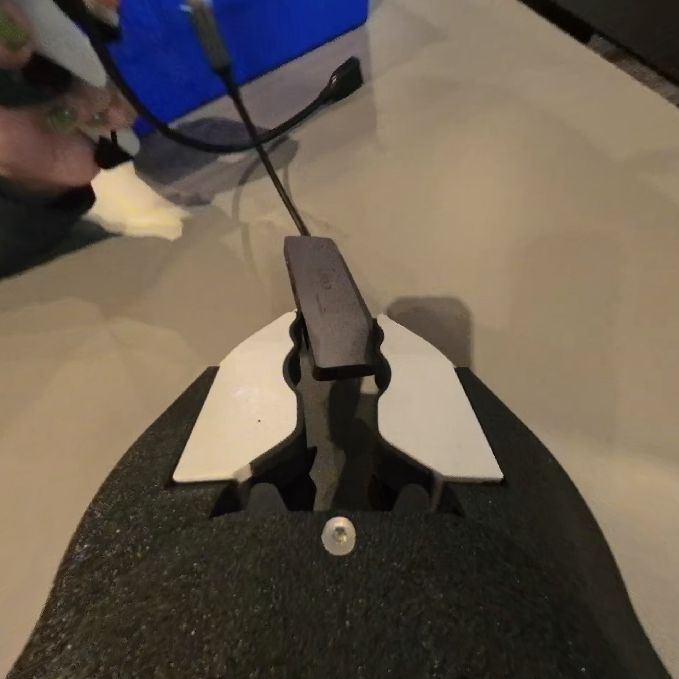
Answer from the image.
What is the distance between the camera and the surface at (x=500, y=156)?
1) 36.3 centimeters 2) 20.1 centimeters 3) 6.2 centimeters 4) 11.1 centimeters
2
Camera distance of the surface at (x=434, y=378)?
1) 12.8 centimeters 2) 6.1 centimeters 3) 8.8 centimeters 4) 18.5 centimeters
3
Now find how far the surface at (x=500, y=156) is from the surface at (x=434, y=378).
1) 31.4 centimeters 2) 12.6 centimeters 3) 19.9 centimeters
3
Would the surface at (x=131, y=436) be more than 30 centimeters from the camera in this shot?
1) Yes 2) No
2
